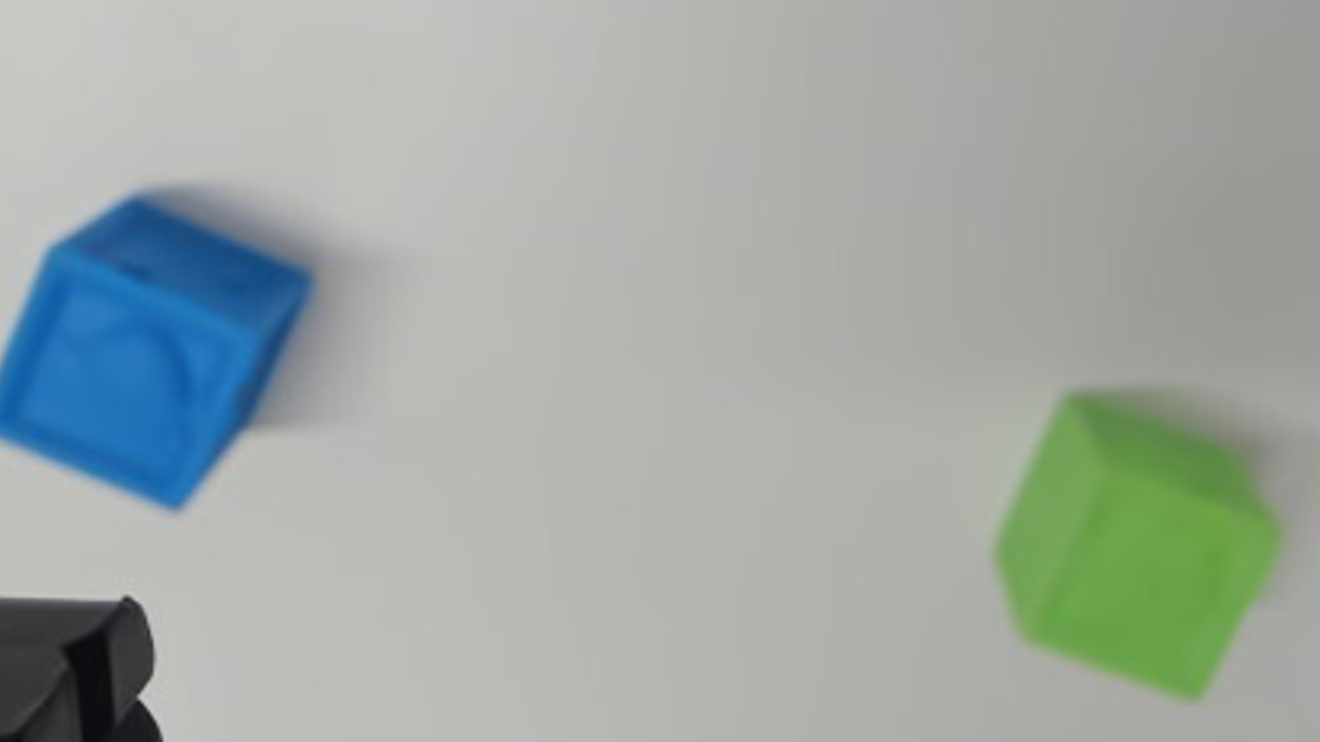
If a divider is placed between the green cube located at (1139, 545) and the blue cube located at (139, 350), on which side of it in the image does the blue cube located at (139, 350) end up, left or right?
left
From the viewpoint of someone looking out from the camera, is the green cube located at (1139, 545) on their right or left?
right
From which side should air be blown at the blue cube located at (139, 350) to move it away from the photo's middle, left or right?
right
